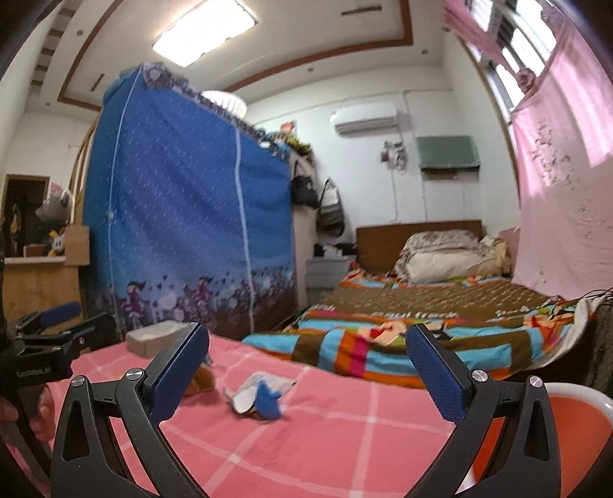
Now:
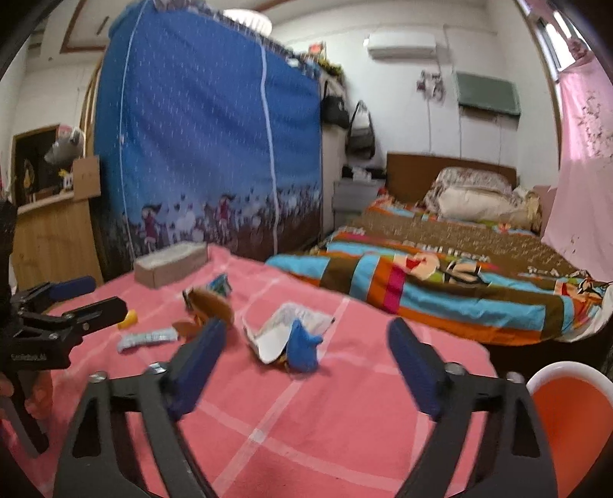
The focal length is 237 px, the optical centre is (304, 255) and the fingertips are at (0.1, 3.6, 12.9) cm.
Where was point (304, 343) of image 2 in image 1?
[268, 397]
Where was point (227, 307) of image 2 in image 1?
[209, 372]
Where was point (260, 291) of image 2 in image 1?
[236, 363]
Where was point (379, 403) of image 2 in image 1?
[329, 438]
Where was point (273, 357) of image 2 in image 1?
[246, 408]
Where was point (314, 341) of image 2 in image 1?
[275, 395]
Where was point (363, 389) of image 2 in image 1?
[316, 429]
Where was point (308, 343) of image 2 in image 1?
[270, 397]
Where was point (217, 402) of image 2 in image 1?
[203, 438]
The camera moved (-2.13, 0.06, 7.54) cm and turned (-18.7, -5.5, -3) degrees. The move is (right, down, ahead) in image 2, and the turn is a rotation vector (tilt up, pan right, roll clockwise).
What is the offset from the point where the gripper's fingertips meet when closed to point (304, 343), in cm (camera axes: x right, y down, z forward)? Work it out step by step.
Match in image 1: (268, 397)
Lens distortion: too large to triangulate
Estimated depth ~ 17.9 cm
Right of the camera ~ 0.1 cm
Down from the camera ~ 7.0 cm
From the fingertips = (right, down, depth) - fingertips = (0.1, 7.0, 17.9) - (0.1, 3.6, 12.9) = (0.0, 3.4, 5.0) cm
Is that point where the fingertips would close? no
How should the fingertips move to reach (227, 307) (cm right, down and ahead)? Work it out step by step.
Match in image 1: (209, 372)
Lens distortion: too large to triangulate
Estimated depth ~ 21.4 cm
Right of the camera ~ -7.3 cm
Down from the camera ~ 4.9 cm
From the fingertips = (right, down, depth) - fingertips = (-7.3, 4.9, 21.4) - (0.1, 3.6, 12.9) = (-7.4, 1.3, 8.5) cm
Is that point where the fingertips would close? no
